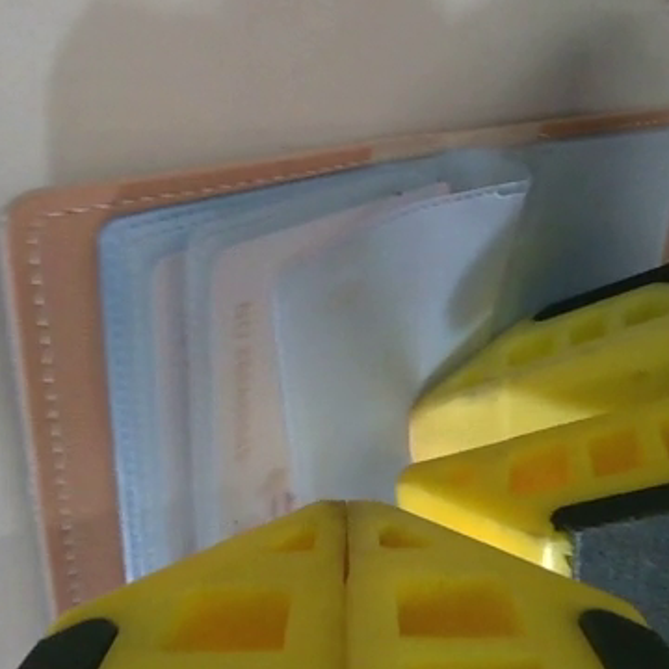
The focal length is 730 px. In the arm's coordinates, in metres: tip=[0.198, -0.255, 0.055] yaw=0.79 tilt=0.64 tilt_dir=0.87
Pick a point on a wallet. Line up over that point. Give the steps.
Wallet: pixel (229, 331)
Spot straight below the gripper: (227, 423)
Gap right in the image ≈ 0.001 m
Gap up in the image ≈ 0.016 m
Image right, in the arm's axes = (cos(yaw), sin(yaw)) = (cos(0.79), sin(0.79)) = (0.704, 0.710)
Image up, in the arm's axes = (-sin(yaw), cos(yaw)) = (-0.710, 0.704)
Move = gap right × image right + gap up × image up = 0.001 × (0.704, 0.710) + 0.016 × (-0.710, 0.704) = (-0.011, 0.012) m
Target = tip + move = (0.198, -0.255) + (-0.011, 0.012) = (0.187, -0.243) m
Length of the move = √((-0.011)² + 0.012²) = 0.016 m
Lined up to begin with (within 0.02 m)? 0.016 < 0.02, so yes
